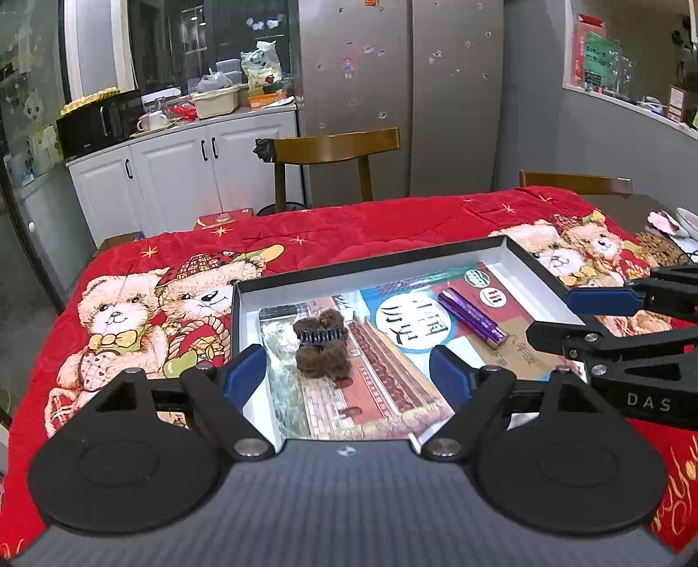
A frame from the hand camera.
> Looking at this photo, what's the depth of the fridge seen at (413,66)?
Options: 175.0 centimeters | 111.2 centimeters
111.2 centimeters
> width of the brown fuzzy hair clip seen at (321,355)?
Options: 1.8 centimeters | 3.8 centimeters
3.8 centimeters
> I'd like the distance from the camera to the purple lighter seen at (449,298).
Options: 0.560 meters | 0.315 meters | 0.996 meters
0.315 meters
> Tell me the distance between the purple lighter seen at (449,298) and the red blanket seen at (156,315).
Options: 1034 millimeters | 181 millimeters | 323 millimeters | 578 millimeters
323 millimeters
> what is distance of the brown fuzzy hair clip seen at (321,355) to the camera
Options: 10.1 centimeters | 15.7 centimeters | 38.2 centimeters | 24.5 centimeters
24.5 centimeters
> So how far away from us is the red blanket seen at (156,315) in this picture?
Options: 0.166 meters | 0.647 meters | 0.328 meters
0.328 meters
